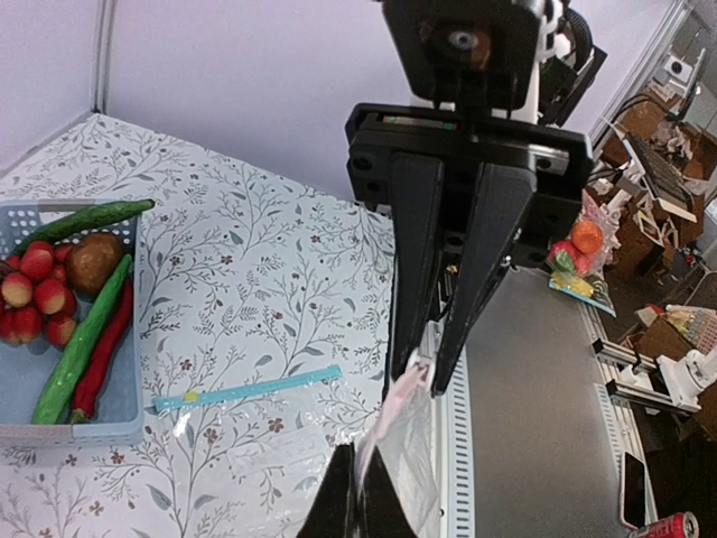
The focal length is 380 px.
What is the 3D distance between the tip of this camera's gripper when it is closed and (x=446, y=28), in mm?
109

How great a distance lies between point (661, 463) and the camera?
557 mm

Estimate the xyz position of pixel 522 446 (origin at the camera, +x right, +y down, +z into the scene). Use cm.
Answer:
(24.7, 26.8, 48.2)

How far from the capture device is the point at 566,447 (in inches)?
19.84

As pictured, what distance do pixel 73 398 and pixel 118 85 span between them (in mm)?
704

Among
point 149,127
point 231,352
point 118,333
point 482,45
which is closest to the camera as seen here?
point 482,45

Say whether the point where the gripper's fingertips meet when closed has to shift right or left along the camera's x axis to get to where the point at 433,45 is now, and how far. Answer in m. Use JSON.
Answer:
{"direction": "right", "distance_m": 0.019}

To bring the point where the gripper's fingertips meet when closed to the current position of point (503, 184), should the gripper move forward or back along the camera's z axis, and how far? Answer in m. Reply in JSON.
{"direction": "forward", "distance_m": 0.029}

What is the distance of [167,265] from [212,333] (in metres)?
0.125

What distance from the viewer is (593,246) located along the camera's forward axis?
2.530 ft

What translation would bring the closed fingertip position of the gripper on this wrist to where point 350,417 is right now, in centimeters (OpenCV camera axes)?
(-0.6, 13.1, 33.8)

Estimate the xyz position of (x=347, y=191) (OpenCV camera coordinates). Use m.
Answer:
(-0.015, -0.157, 0.813)

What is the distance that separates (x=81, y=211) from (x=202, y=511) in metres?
0.366

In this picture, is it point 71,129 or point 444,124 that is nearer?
point 444,124

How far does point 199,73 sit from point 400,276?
739 millimetres

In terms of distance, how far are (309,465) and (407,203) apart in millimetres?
343

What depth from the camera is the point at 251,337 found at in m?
0.459

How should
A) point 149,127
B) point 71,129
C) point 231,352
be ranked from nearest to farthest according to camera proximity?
point 231,352, point 71,129, point 149,127

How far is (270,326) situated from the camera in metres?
0.481

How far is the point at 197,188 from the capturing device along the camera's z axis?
0.614m

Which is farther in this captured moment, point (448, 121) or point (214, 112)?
point (214, 112)

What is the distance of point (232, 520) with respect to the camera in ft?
0.983

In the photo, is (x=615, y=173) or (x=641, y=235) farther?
(x=641, y=235)

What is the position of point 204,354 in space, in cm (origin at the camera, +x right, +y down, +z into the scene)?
(-17.7, 10.7, 41.8)

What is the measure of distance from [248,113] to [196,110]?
0.390 feet

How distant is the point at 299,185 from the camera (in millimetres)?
732

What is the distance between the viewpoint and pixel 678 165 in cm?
299.1
